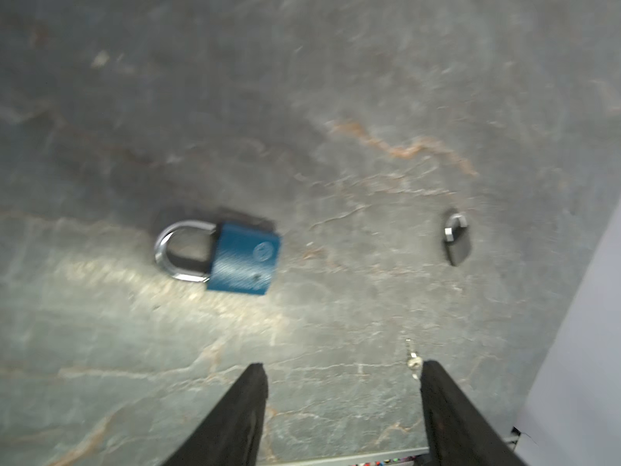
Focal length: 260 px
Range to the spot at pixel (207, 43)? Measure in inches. 5.3 inches.
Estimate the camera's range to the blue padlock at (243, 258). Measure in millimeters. 155 millimeters.
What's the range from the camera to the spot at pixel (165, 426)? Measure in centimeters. 17.6 centimeters.
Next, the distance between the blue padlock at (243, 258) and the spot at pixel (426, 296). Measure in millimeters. 200 millimeters.
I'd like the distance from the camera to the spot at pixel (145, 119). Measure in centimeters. 13.3 centimeters.
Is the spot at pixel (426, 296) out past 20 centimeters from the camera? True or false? True.
